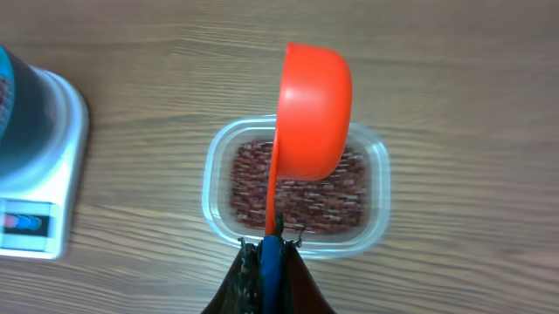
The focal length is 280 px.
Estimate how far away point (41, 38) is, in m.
0.393
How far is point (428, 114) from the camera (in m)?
0.319
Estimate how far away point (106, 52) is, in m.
0.378
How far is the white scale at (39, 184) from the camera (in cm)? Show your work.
Actual size ≈ 21.1 cm
Edge pixels: (23, 257), (59, 77)
Size in the image = √((59 − 23)² + (257 − 77)²) = 184 px
Distance from the camera = focal length × actual size / size in the image = 280 × 21.1 / 184 = 32.1 cm
